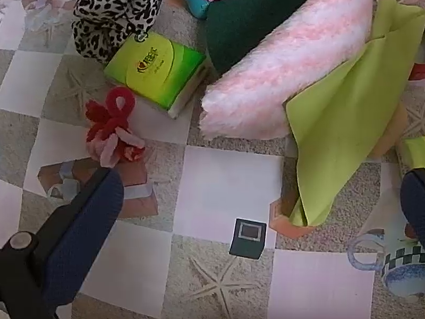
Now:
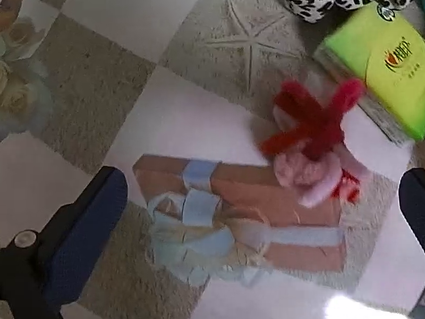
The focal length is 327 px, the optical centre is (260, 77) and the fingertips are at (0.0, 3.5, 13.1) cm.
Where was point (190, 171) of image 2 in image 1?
[62, 169]
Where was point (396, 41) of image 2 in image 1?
[146, 52]
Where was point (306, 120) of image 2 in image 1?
[98, 120]
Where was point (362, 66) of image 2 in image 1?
[123, 77]
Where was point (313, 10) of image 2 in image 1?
[98, 57]
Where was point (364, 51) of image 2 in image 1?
[123, 68]
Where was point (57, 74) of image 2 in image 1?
out of view
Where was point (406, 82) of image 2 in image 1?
[152, 76]
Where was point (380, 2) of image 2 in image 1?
[134, 32]
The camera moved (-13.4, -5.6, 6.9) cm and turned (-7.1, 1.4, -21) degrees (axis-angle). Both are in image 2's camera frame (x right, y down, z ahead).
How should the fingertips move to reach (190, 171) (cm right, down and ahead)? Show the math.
In image 1: (62, 169)
Lens distortion: too large to triangulate
Estimated depth: about 13.7 cm
Right of the camera: about -3.1 cm
Down from the camera: about 4.1 cm
From the fingertips = (right, down, depth) - fingertips = (-3.1, 4.1, 13.7) - (0.0, 3.5, 13.1) = (-3.1, 0.6, 0.6) cm
Between the fingers? maybe
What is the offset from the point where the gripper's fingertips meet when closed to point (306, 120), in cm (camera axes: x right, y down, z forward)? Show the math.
In image 1: (98, 120)
Lens distortion: too large to triangulate
Estimated depth: about 13.1 cm
Right of the camera = (x - centre x) * depth / focal length = (306 - 260) * 13.1 / 327 = 1.8 cm
Down from the camera = (y - centre y) * depth / focal length = (120 - 77) * 13.1 / 327 = 1.7 cm
From the fingertips = (right, down, depth) - fingertips = (1.8, 1.7, 13.1) - (0.0, 3.5, 13.1) = (1.8, -1.8, 0.0) cm
Between the fingers? maybe
